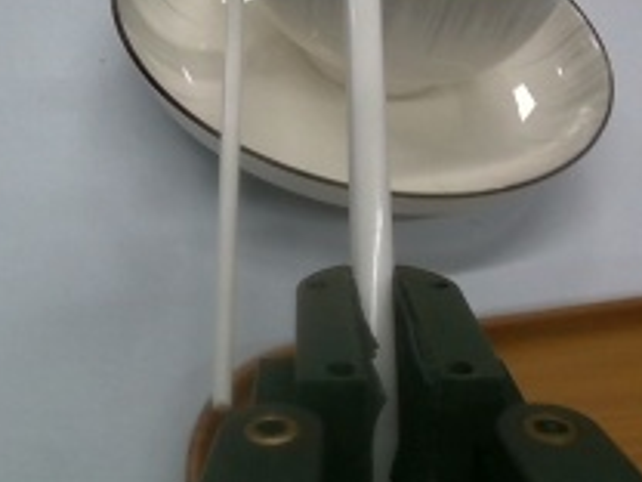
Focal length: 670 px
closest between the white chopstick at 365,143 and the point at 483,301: white chopstick at 365,143
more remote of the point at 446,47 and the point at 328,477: point at 446,47
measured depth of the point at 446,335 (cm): 8.2
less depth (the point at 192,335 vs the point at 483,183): point at 192,335
